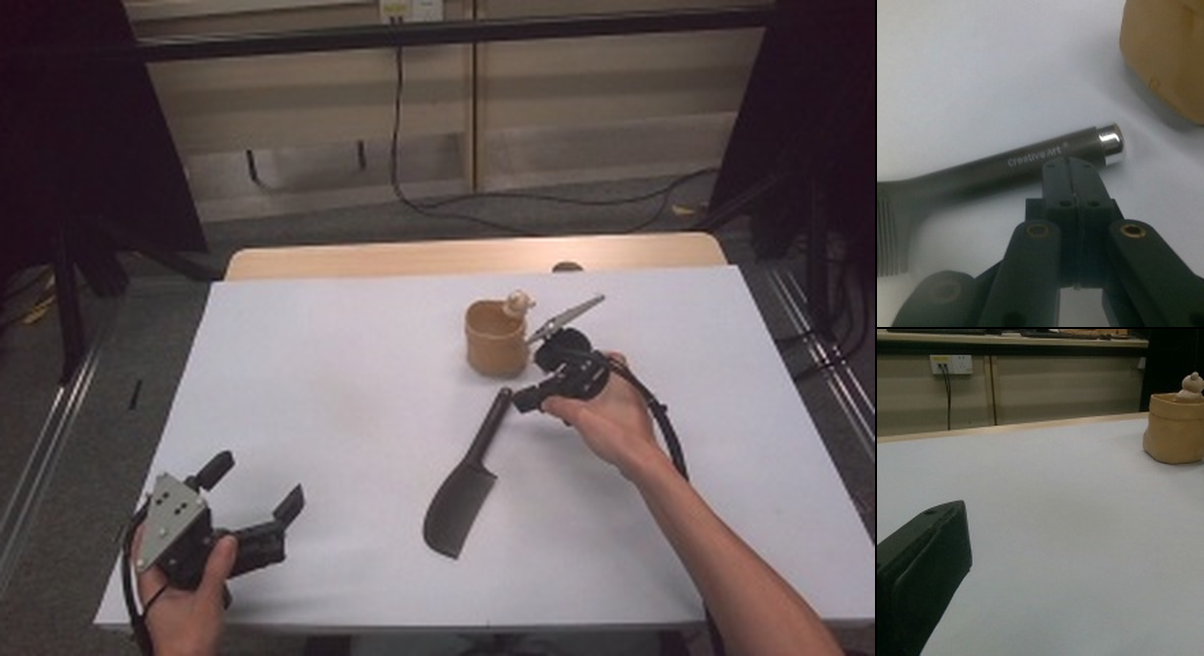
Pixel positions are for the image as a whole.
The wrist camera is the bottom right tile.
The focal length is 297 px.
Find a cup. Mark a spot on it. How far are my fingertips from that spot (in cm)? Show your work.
Where the fingertips would meet: at (1104, 512), depth: about 11.4 cm
Cup: at (1178, 427), depth: about 35.3 cm
Ahead = object depth - fingertip depth = 35.3 - 11.4 = 23.9 cm
Right of the fingertips: about 11.0 cm
Down from the fingertips: about -8.5 cm
Total distance = sqrt(ahead^2 + right^2 + down^2) = sqrt(23.9^2 + 11.0^2 + (-8.5)^2) = 27.6 cm
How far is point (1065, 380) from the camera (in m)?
1.56
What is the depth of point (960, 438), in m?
0.41
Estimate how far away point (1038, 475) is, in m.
0.33
